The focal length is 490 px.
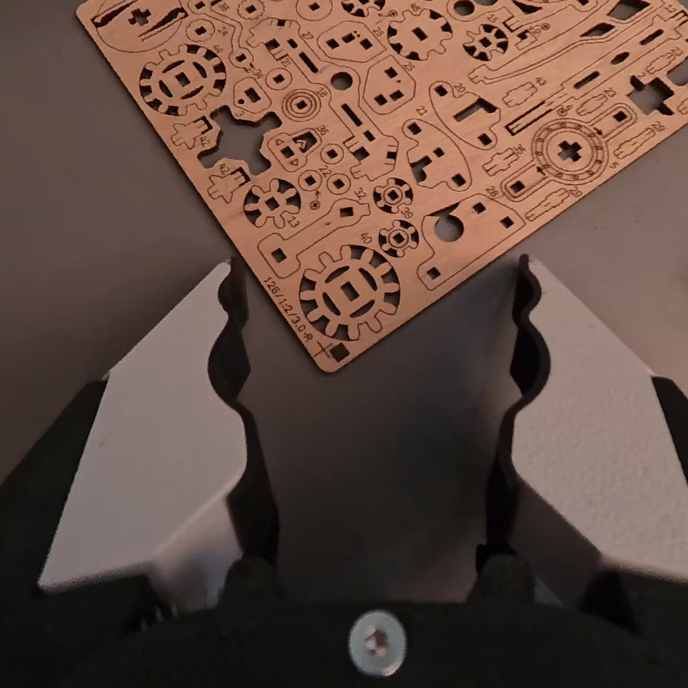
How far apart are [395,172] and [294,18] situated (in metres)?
0.073

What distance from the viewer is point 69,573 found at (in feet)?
0.218

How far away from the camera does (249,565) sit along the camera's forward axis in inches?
2.55

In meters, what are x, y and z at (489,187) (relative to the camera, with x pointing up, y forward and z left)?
(0.052, 0.152, -0.048)

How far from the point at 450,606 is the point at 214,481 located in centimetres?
3.7

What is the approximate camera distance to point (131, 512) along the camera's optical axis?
7.2cm

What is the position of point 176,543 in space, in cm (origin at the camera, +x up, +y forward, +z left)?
(-2.5, 6.8, 2.1)

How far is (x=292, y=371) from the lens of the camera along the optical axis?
0.148 metres

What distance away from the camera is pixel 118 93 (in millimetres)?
173

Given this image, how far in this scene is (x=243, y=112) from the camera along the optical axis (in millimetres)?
164

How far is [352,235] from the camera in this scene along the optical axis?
0.153m

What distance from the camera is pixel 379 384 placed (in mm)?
145

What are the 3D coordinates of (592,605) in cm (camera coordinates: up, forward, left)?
(-3.4, 6.5, -3.3)

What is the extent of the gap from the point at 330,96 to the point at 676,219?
0.121 meters

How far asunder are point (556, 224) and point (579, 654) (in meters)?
0.129

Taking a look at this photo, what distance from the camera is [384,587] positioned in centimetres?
13.5
